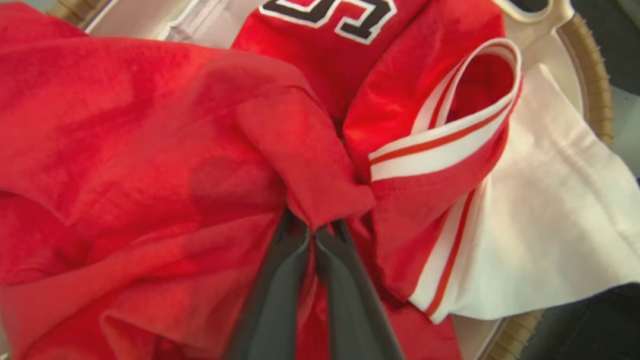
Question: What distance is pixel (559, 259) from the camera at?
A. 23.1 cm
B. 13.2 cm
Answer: B

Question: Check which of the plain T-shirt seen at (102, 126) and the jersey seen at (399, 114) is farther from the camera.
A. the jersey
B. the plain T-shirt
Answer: A

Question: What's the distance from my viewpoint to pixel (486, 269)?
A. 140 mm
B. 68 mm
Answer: A

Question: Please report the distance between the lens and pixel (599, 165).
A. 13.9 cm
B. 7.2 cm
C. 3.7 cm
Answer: A

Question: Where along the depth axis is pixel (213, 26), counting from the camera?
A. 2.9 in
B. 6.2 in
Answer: B

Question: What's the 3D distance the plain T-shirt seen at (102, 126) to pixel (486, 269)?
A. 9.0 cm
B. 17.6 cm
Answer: B

